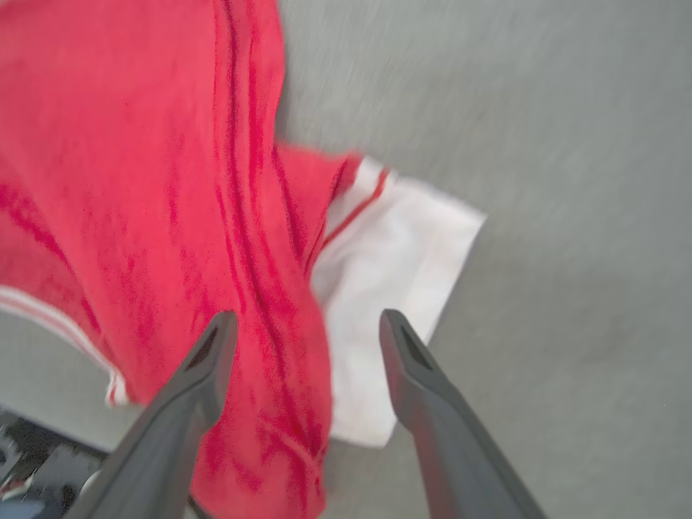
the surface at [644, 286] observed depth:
16.2 centimetres
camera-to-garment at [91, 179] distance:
17.9 centimetres
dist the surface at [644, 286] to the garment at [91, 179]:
27.1 centimetres
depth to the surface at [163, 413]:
6.6 centimetres
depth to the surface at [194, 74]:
17.6 centimetres
